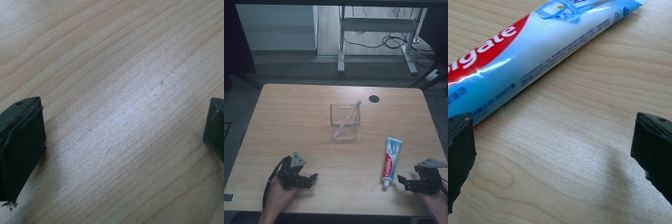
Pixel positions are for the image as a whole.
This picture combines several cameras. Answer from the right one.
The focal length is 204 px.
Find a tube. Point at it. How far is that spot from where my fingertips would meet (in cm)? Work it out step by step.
Where the fingertips would meet: at (551, 123), depth: about 11.2 cm
Tube: at (510, 60), depth: about 12.0 cm
Ahead = object depth - fingertip depth = 12.0 - 11.2 = 0.8 cm
Right of the fingertips: about -2.3 cm
Down from the fingertips: about -3.7 cm
Distance = sqrt(ahead^2 + right^2 + down^2) = sqrt(0.8^2 + (-2.3)^2 + (-3.7)^2) = 4.4 cm
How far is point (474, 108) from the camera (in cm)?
11.4
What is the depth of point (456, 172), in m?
0.073
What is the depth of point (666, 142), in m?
0.071
